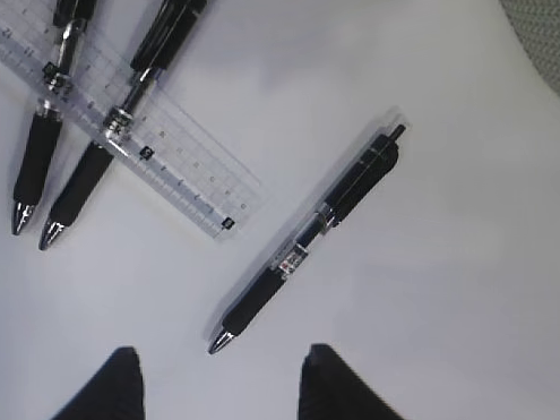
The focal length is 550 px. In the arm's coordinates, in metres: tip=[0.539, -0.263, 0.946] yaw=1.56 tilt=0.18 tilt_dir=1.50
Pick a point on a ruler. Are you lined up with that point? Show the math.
Ruler: pixel (191, 186)
Where the gripper would land: (154, 167)
Offset right in the image ≈ 0.017 m
Offset up in the image ≈ -0.010 m
Image right, in the arm's axes = (cos(yaw), sin(yaw)) = (cos(1.56), sin(1.56)) = (0.011, 1.000)
Image up, in the arm's axes = (-sin(yaw), cos(yaw)) = (-1.000, 0.011)
Move = offset right × image right + offset up × image up = 0.017 × (0.011, 1.000) + (-0.010) × (-1.000, 0.011) = (0.010, 0.017) m
Target = tip + move = (0.539, -0.263) + (0.010, 0.017) = (0.549, -0.246) m
Length of the move = √(0.010² + 0.017²) = 0.01972 m
Lined up (within 0.02 m)? 0.01972 < 0.02, so yes
